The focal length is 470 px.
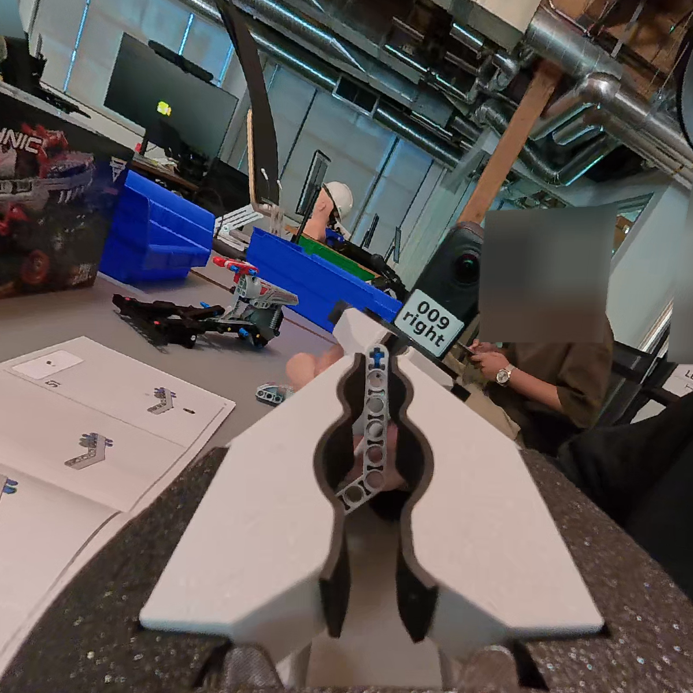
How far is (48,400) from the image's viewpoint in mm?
279

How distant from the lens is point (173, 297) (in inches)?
24.23

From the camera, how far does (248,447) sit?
9.6 cm

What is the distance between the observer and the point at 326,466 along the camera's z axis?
0.310 feet

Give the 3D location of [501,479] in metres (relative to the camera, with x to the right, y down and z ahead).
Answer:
(0.030, 0.026, 0.085)

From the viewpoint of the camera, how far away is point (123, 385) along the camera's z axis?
1.110 feet

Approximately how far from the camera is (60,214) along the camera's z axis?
1.346 feet

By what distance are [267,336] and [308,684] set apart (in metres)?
0.426

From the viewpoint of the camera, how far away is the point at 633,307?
383.3 cm

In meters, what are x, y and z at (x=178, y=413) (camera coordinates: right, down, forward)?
(-0.118, 0.052, 0.336)

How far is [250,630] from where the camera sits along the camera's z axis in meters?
0.060

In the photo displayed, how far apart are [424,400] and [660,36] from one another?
4.770 m

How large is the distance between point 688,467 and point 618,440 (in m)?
0.093

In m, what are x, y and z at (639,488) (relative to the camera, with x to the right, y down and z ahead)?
(0.243, 0.120, 0.358)

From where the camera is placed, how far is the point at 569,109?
3.570 meters
